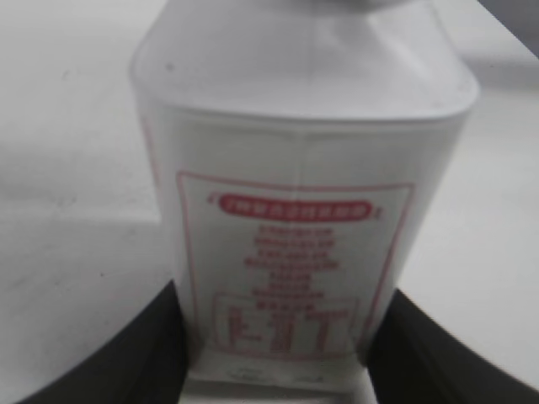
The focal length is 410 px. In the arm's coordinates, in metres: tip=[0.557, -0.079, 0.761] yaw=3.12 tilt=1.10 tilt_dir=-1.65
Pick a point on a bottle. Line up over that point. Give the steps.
Bottle: at (295, 168)
Spot straight below the gripper: (275, 315)
Error right in the picture ≈ -0.005 m, ignoring height (the point only appears right of the landing spot because of the viewpoint)
Error up in the picture ≈ -0.005 m, ignoring height (the point only appears above the landing spot because of the viewpoint)
Picture right, in the arm's axes = (cos(yaw), sin(yaw)) = (cos(3.12), sin(3.12)) = (-1.000, 0.022)
Picture up, in the arm's axes = (-sin(yaw), cos(yaw)) = (-0.022, -1.000)
Move = error right × picture right + error up × picture up = -0.005 × (-1.000, 0.022) + (-0.005) × (-0.022, -1.000) = (0.005, 0.005) m
Target = tip + move = (0.557, -0.079) + (0.005, 0.005) = (0.562, -0.074) m
Length of the move = √(0.005² + 0.005²) = 0.007 m
Lined up to begin with (within 0.02 m)? 0.007 < 0.02, so yes
